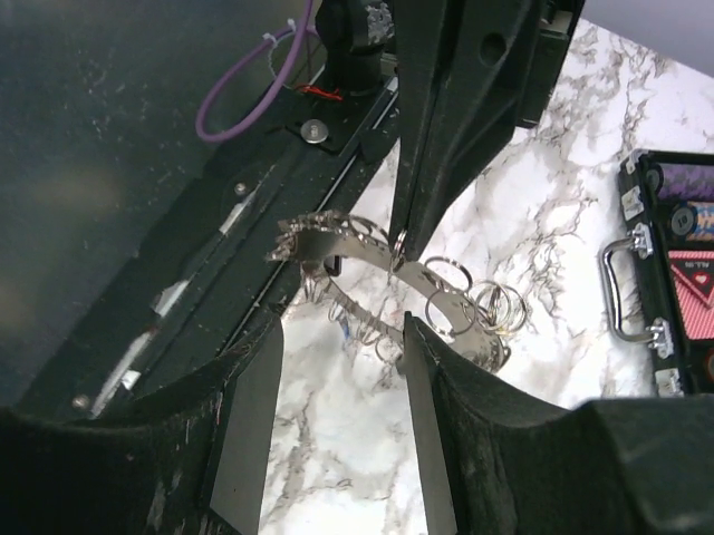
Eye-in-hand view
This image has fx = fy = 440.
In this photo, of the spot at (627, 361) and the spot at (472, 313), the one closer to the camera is the spot at (472, 313).
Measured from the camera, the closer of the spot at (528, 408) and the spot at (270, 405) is the spot at (528, 408).
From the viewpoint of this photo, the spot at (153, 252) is 0.42 m away.
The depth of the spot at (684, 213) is 0.43 m.
